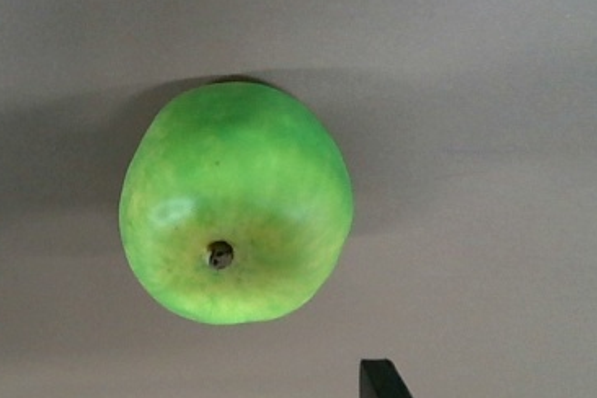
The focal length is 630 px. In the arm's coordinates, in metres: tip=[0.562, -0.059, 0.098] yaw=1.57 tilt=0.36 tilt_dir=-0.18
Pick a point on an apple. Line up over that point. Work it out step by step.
Apple: pixel (235, 203)
Where the gripper would land: (188, 274)
Offset right in the image ≈ 0.015 m
Offset up in the image ≈ 0.025 m
Image right, in the arm's axes = (cos(yaw), sin(yaw)) = (cos(1.57), sin(1.57)) = (0.001, 1.000)
Image up, in the arm's axes = (-sin(yaw), cos(yaw)) = (-1.000, 0.001)
Move = offset right × image right + offset up × image up = 0.015 × (0.001, 1.000) + 0.025 × (-1.000, 0.001) = (-0.025, 0.015) m
Goal = tip + move = (0.562, -0.059) + (-0.025, 0.015) = (0.537, -0.044) m
Length of the move = √((-0.025)² + 0.015²) = 0.029 m
Already lined up (within 0.02 m)? 0.029 ≥ 0.02, so no
